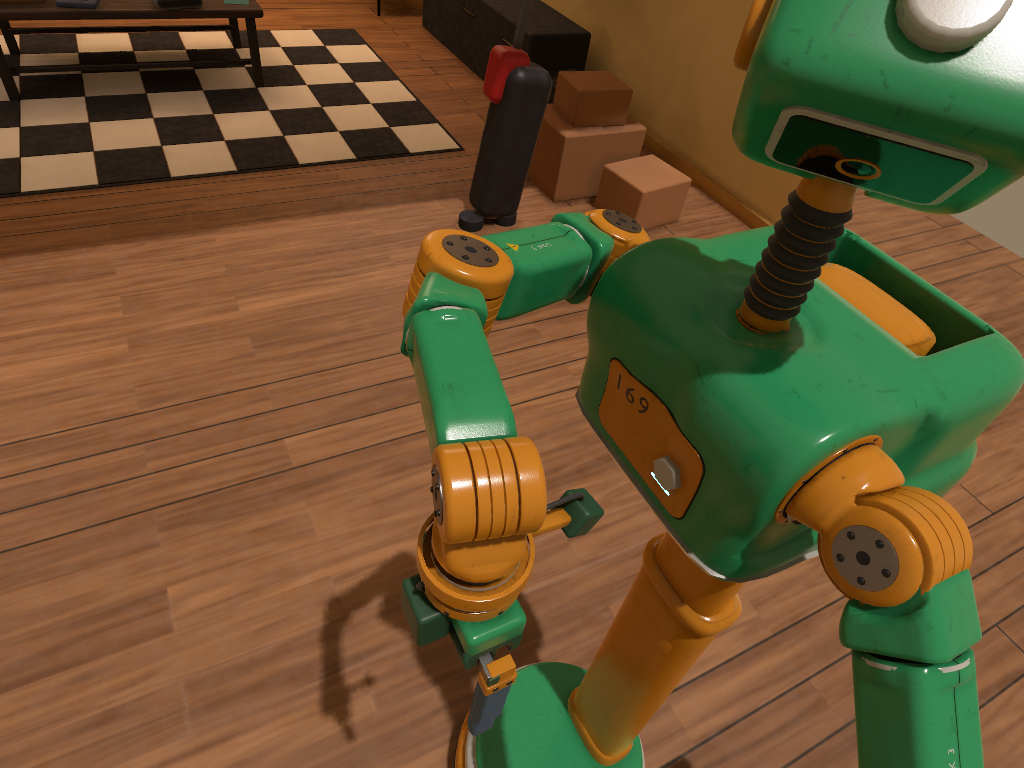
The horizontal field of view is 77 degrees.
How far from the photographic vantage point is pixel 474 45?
4.448m

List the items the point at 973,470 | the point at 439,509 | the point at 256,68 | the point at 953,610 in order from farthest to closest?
1. the point at 256,68
2. the point at 973,470
3. the point at 953,610
4. the point at 439,509

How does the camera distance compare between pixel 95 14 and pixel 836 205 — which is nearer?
pixel 836 205

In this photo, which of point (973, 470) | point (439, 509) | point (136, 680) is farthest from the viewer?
point (973, 470)

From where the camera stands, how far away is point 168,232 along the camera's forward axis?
2.774 m

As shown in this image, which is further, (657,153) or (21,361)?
(657,153)

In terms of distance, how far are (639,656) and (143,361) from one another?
1.954 metres

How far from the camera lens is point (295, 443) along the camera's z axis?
2.061m

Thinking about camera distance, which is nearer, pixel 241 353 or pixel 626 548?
pixel 626 548

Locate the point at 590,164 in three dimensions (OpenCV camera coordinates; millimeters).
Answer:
(402, -1125, 3317)

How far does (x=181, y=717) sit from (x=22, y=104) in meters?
3.442

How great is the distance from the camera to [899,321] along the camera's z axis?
0.570m

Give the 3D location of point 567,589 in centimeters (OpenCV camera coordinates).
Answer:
(15.6, 57.7, 181.9)

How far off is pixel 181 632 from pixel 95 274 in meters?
1.602

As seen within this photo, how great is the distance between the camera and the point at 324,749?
1461 millimetres

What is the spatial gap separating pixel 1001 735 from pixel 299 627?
183.5 centimetres

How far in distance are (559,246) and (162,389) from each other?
199.8cm

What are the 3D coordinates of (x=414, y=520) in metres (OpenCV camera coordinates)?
(-0.288, 0.404, 1.915)

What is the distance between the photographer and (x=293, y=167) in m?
3.286

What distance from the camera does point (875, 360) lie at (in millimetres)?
496

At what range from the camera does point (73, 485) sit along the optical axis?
1854 millimetres

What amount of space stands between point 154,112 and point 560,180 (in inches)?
88.03

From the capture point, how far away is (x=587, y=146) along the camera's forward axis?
323.1 cm
